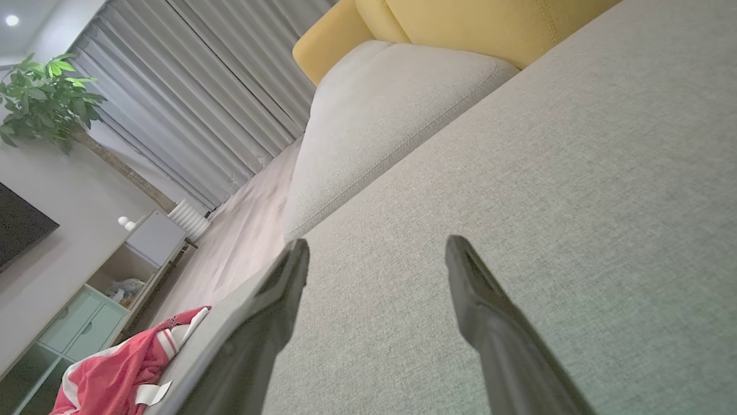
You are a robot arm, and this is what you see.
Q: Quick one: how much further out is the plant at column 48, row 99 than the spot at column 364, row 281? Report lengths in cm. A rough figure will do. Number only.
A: 240
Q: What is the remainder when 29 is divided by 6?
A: The remainder is 5, since 6 times 4 is 24.
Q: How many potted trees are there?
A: Just one
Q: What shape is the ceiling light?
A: Round
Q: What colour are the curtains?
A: Grey
